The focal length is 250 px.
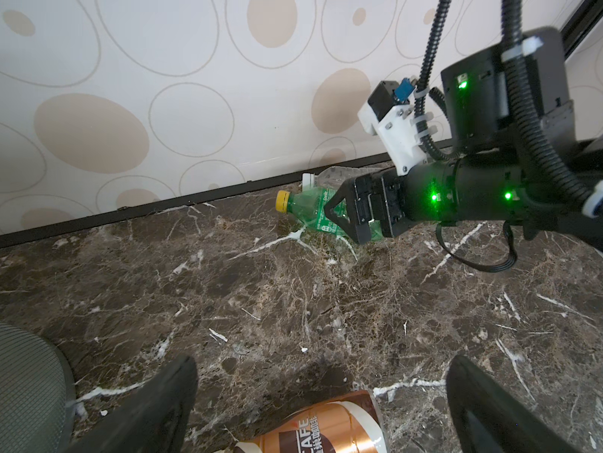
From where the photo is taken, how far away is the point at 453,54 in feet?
1.31

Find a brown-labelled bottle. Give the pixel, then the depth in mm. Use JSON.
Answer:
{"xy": [322, 427], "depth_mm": 221}

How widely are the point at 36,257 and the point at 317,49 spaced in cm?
43.5

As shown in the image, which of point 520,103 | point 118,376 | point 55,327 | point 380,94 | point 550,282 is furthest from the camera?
point 550,282

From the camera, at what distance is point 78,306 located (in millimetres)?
319

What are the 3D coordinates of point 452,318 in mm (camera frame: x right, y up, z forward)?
(209, -118, 333)

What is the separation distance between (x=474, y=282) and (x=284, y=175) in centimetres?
35.2

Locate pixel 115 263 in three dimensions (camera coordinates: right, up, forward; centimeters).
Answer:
(-24.0, -4.5, 34.8)

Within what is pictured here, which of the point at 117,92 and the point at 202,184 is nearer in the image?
the point at 117,92

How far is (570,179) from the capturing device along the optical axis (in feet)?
0.42

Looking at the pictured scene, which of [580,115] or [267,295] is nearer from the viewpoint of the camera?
[267,295]

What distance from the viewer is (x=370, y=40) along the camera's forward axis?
34.1 cm

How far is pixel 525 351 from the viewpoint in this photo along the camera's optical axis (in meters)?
0.32

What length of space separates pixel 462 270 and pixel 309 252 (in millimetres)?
239

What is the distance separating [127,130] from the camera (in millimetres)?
335

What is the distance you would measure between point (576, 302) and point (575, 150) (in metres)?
0.34

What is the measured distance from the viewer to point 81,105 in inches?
11.76

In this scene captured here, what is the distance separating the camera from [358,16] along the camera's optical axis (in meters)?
0.31
